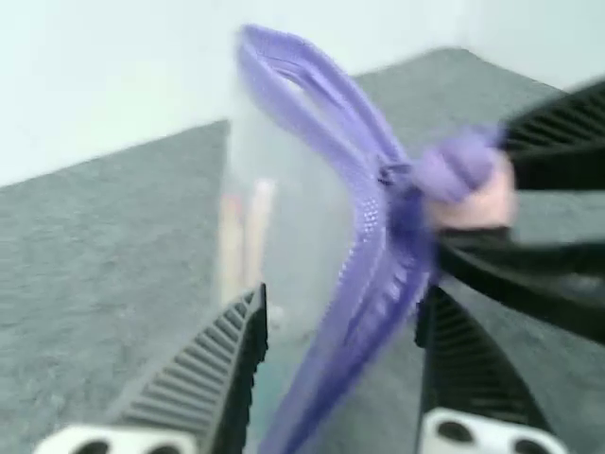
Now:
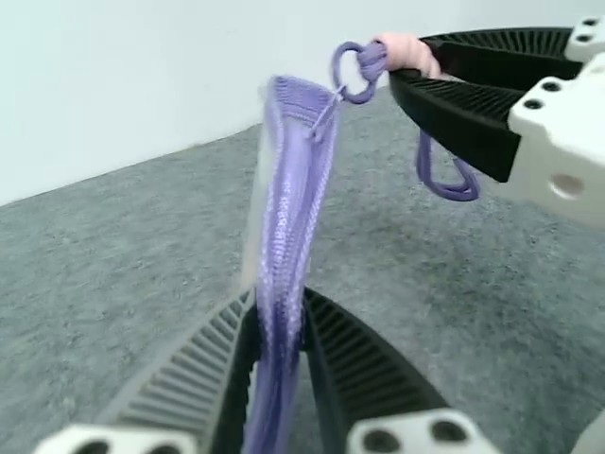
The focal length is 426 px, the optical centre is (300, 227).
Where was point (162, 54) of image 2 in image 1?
[156, 31]
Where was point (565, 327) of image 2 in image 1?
hidden
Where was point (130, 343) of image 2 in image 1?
[124, 336]
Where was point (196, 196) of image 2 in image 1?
[193, 181]
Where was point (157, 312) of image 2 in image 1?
[152, 303]
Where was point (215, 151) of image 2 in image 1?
[213, 135]
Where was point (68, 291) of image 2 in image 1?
[58, 281]
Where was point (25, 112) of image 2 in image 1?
[12, 92]
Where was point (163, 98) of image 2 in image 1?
[157, 79]
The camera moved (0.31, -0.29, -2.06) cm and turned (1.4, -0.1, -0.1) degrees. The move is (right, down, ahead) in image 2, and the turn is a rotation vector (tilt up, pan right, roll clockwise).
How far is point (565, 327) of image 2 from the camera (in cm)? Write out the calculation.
Same point in image 1: hidden, so can't triangulate
Depth: about 33.4 cm
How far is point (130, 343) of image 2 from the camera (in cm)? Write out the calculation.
Same point in image 1: (124, 336)
Lens distortion: small
With the camera's turn undone = (124, 336) rotated by (-1.4, 0.1, 0.1) degrees = (124, 347)
Disparity in x = 124 - 130 = -6 px, too small to triangulate
Depth: about 32.2 cm
